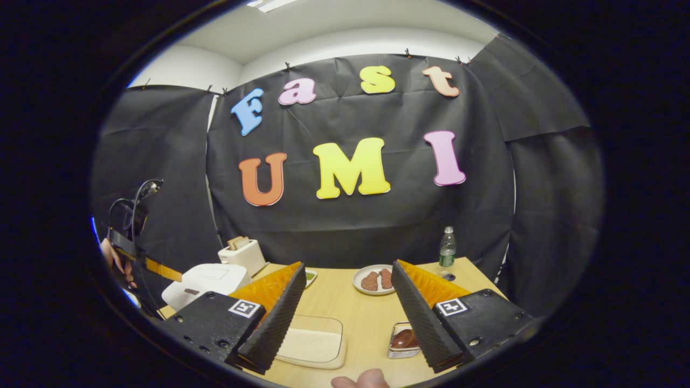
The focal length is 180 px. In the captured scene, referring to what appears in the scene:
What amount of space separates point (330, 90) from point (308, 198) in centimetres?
72.0

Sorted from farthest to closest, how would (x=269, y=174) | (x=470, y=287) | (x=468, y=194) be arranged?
(x=269, y=174) > (x=468, y=194) > (x=470, y=287)

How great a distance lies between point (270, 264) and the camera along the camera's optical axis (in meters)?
0.814

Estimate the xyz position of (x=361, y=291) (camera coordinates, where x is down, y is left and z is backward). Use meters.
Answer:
(0.374, -0.055, -0.527)

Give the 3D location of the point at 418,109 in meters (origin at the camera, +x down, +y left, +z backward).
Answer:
(-0.555, -0.398, -0.782)

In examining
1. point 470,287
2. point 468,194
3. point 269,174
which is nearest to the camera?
point 470,287

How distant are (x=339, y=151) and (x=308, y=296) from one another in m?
0.757

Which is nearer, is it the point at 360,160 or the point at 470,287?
the point at 470,287

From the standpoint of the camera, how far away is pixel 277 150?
2.897 ft

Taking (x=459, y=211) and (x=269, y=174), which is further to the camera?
(x=269, y=174)

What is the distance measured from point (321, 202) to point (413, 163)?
0.508 metres

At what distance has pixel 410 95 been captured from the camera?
2.574ft

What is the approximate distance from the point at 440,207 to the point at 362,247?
45.2 centimetres

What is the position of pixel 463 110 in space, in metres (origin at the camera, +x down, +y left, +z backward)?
(-0.578, -0.684, -0.719)

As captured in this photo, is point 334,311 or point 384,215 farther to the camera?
point 384,215

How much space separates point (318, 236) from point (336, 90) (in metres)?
0.935

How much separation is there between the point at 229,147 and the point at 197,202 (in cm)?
43.4

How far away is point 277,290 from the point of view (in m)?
0.093

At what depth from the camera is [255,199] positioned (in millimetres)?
885

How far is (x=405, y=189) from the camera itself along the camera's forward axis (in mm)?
799

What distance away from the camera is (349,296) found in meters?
0.520

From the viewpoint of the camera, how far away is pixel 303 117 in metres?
0.859

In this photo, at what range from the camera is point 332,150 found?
858mm
